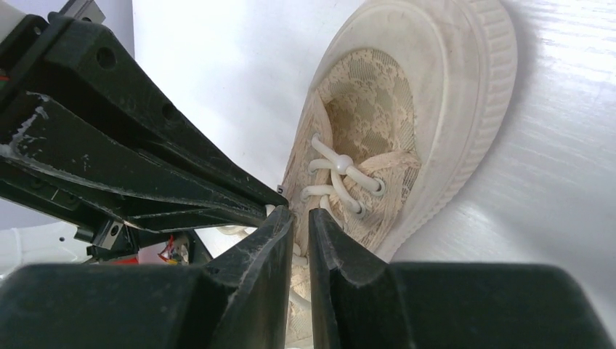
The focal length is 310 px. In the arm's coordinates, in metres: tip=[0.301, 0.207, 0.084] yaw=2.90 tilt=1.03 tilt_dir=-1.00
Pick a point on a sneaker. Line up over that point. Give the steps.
Sneaker: pixel (409, 94)
Going straight down, the gripper lands at: (334, 201)
Error right in the picture ≈ 0.036 m
Error up in the picture ≈ 0.054 m
Picture right, in the arm's axes = (cos(yaw), sin(yaw)) = (cos(2.90), sin(2.90)) = (-0.971, 0.239)
Picture up, in the arm's axes = (-sin(yaw), cos(yaw)) = (-0.239, -0.971)
Move = error right × picture right + error up × picture up = 0.036 × (-0.971, 0.239) + 0.054 × (-0.239, -0.971) = (-0.048, -0.044) m
Target = tip + move = (0.301, 0.207) + (-0.048, -0.044) = (0.253, 0.163) m
Length of the move = √((-0.048)² + (-0.044)²) = 0.065 m
Already lined up (within 0.02 m)? 0.065 ≥ 0.02, so no
